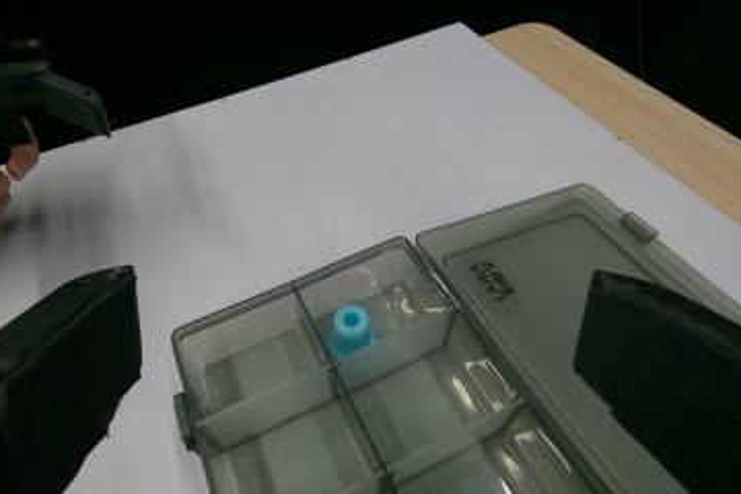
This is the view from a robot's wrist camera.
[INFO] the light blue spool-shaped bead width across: 0.02 m
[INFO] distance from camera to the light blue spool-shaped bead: 0.21 m
